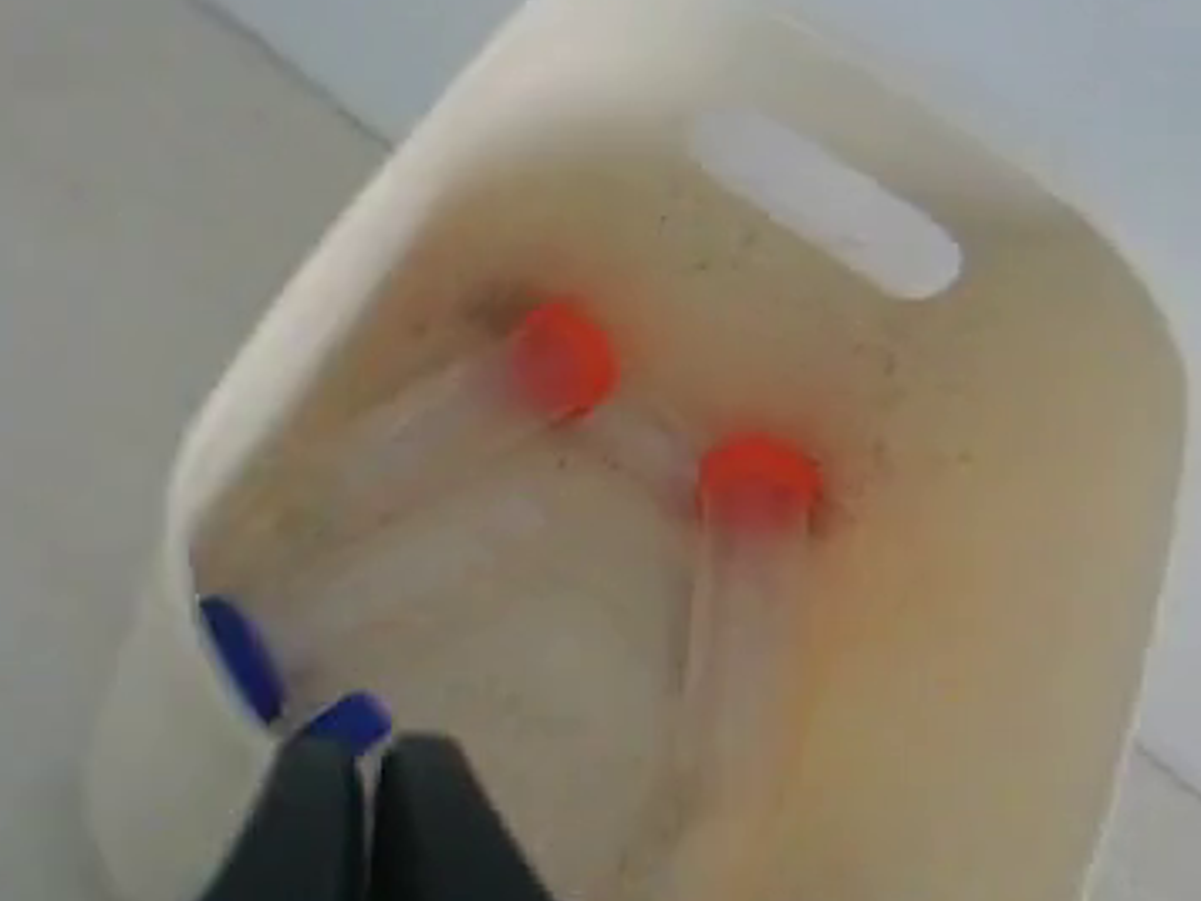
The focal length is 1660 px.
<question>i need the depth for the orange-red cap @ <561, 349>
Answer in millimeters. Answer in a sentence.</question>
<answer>The orange-red cap @ <561, 349> is at a depth of 489mm.</answer>
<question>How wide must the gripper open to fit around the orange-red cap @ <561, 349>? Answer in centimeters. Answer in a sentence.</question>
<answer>The orange-red cap @ <561, 349> has a width of 3.1cm.</answer>
